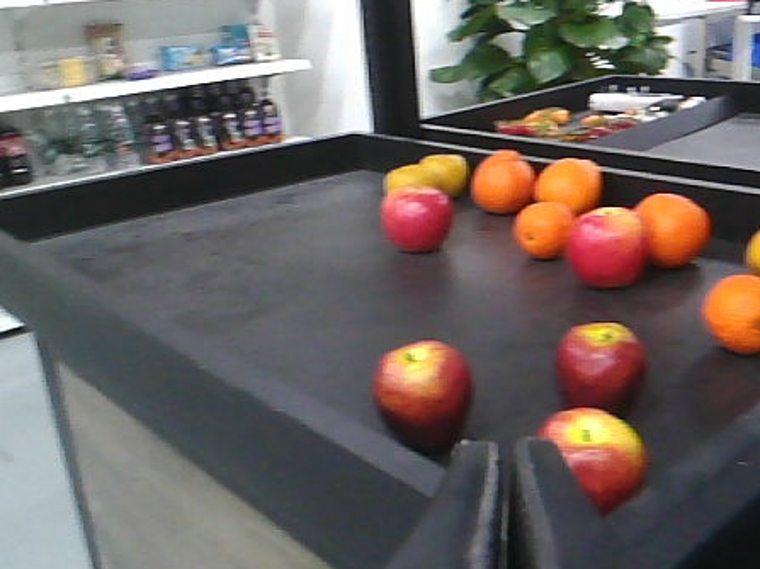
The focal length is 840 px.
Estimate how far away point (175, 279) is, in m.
1.076
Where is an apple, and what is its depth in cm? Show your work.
Location: (422, 388)
Endpoints: (373, 396), (471, 396)
Size in pixels = 471 − 373 = 98 px
Physical size ≈ 7.5 cm
Distance from the camera = focal length × physical size / size in pixels = 840 × 7.5 / 98 = 64.3 cm
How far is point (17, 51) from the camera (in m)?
2.877
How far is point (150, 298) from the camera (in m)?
1.012
